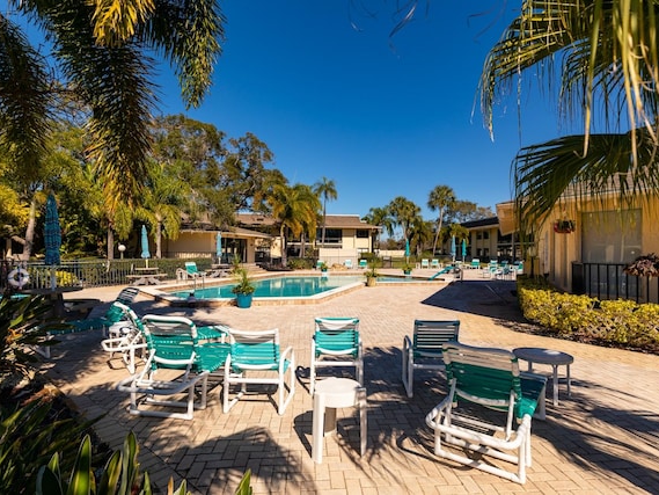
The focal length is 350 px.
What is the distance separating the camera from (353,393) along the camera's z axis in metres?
3.47

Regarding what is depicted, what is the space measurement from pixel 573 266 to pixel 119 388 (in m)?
11.5

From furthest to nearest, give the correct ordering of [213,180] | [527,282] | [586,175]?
[213,180] → [527,282] → [586,175]

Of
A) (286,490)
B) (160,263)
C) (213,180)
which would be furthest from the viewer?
(213,180)

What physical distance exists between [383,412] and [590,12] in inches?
163

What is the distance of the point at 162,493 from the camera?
2.85m

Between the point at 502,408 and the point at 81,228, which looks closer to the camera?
the point at 502,408

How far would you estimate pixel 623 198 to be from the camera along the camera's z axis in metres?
2.61

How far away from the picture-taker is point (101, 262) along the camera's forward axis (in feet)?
61.4

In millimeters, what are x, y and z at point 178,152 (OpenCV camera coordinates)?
(-15107, -9548, 36125)

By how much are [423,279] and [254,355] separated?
65.4 feet

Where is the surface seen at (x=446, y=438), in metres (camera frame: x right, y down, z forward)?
(1.15, 1.88, 3.43)

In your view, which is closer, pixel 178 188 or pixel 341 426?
pixel 341 426

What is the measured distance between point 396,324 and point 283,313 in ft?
12.0

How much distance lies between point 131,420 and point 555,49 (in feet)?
17.2

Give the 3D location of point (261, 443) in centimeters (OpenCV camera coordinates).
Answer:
(-69, 199, 361)

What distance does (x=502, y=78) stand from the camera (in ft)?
7.44

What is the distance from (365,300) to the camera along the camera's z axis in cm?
1463

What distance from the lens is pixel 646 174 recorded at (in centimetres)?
226

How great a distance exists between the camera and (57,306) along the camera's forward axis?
810cm

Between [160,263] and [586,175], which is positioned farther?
[160,263]

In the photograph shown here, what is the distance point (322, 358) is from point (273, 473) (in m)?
3.65

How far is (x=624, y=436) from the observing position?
3.62 meters
